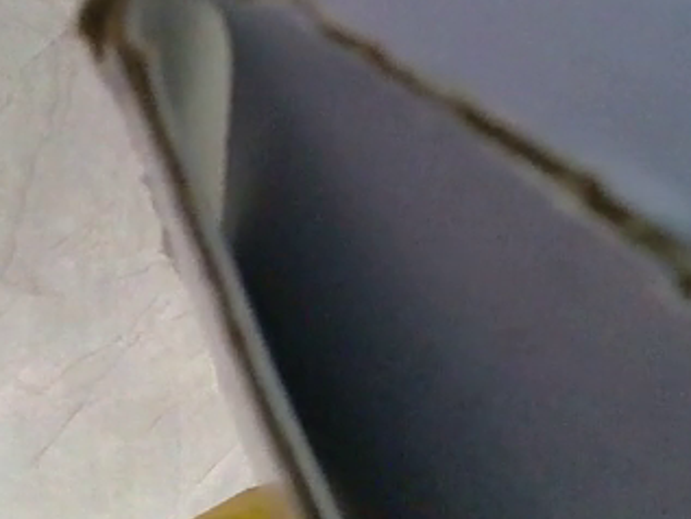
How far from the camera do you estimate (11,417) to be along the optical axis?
0.277 metres

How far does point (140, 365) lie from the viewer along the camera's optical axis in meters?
0.322

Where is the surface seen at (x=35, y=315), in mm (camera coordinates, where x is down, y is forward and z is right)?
(18, 282, -103)

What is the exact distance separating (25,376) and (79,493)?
5.1 centimetres

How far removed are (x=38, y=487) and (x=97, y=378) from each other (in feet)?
0.136

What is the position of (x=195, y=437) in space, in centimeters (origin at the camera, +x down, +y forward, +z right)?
(7.2, 35.1, -6.2)

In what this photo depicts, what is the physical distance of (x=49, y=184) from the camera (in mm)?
283

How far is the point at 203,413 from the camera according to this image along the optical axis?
13.91 inches

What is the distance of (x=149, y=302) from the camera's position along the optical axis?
1.064ft

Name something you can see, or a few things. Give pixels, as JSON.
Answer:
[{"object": "paper box", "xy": [607, 22]}]

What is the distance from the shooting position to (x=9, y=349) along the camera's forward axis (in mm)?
274

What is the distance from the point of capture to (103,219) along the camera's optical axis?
30.3 centimetres

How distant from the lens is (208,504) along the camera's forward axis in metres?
0.360
